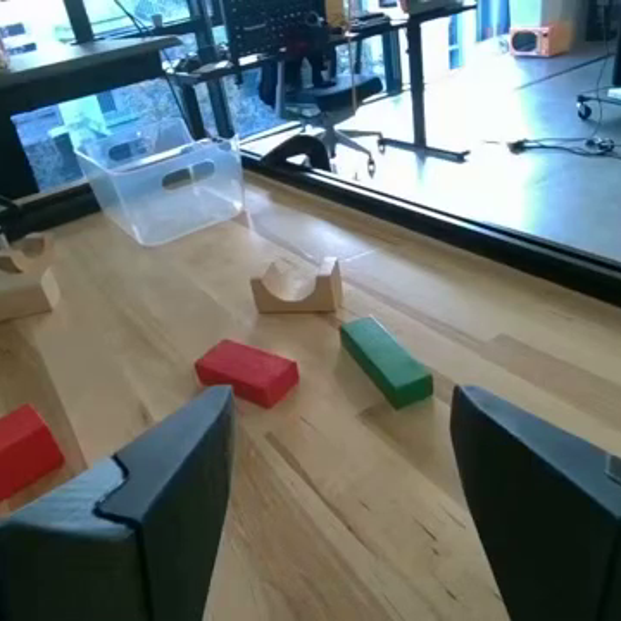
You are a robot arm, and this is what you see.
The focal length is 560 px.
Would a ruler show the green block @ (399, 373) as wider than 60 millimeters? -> No.
